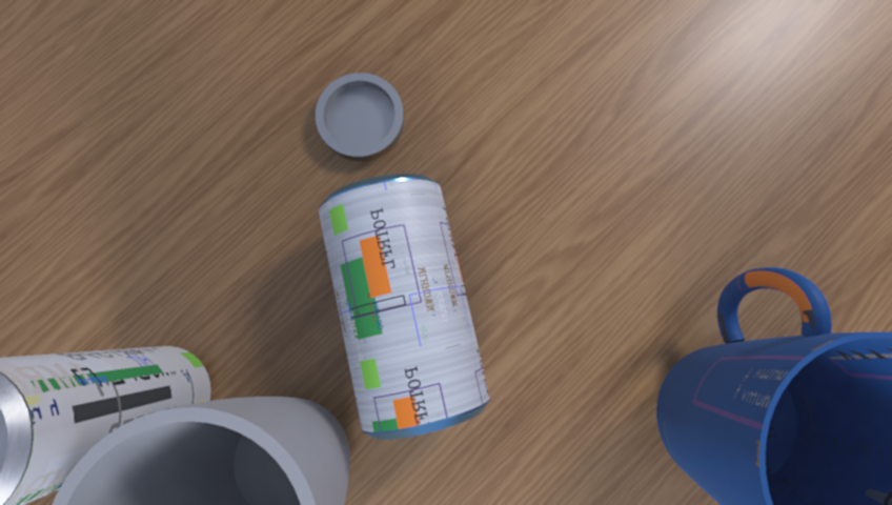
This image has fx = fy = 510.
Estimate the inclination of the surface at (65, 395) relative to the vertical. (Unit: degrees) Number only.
0
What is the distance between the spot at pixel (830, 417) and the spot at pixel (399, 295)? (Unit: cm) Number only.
23
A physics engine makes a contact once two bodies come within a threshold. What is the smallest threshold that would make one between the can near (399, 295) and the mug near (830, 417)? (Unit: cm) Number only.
9
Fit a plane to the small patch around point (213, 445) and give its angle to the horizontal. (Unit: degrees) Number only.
82
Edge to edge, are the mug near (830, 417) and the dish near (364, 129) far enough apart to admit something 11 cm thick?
Yes
